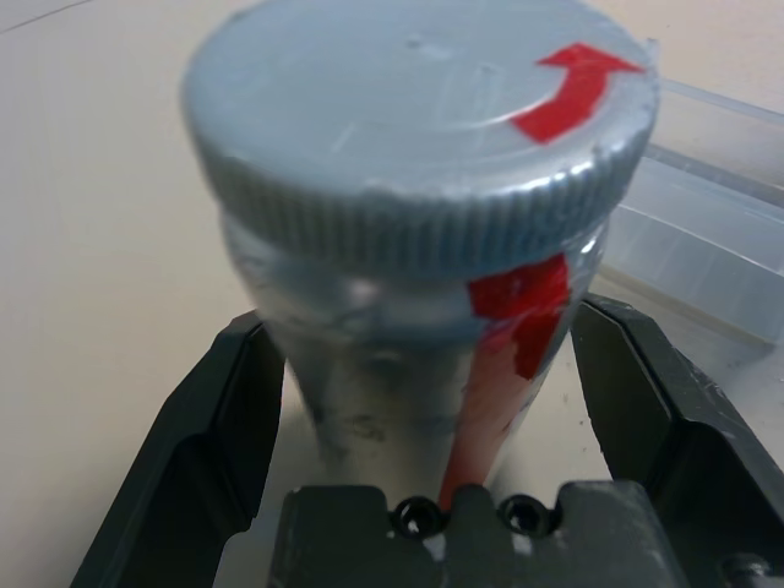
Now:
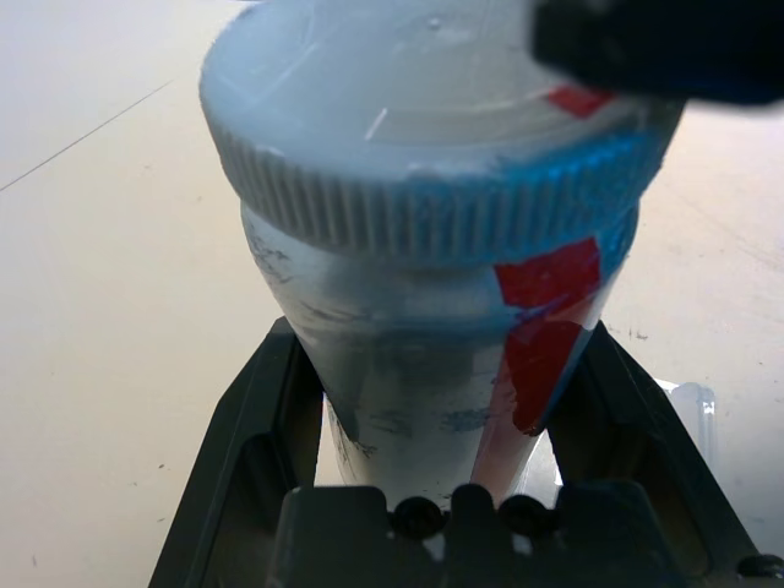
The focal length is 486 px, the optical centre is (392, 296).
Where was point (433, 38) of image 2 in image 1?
moved
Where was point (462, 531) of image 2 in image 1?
on the gripper
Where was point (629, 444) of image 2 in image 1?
on the gripper
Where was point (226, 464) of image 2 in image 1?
on the gripper
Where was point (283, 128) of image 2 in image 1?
moved
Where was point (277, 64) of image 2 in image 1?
moved
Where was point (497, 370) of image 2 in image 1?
on the gripper
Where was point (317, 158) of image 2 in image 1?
moved
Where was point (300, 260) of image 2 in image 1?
moved
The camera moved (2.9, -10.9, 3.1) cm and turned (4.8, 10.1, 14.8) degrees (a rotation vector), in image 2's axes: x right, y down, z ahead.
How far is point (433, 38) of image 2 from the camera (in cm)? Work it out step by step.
In image 1: it moved, so can't triangulate
Estimated depth ≈ 6.3 cm
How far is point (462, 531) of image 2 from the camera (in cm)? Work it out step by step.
In image 1: it moves with the camera, so can't triangulate
Estimated depth ≈ 5.8 cm
